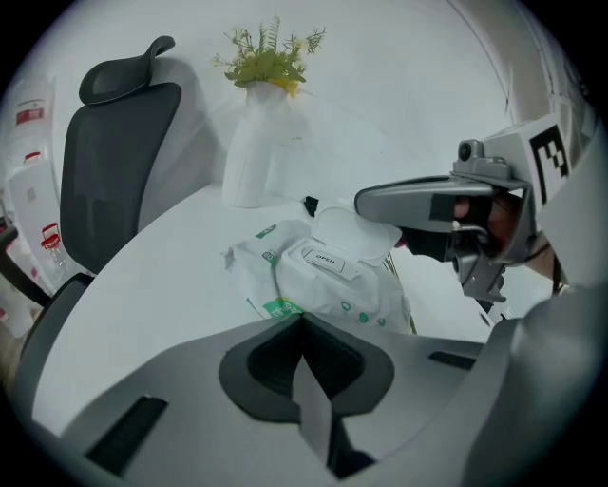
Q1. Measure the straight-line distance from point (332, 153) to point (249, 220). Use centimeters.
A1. 31.7 cm

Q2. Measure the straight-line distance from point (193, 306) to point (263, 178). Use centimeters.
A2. 26.0 cm

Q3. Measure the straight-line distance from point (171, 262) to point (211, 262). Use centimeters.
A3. 4.5 cm

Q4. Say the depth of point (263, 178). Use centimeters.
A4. 27.8 cm

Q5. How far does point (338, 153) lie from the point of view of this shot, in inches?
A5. 15.1 in

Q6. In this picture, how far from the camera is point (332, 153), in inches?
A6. 15.0 in

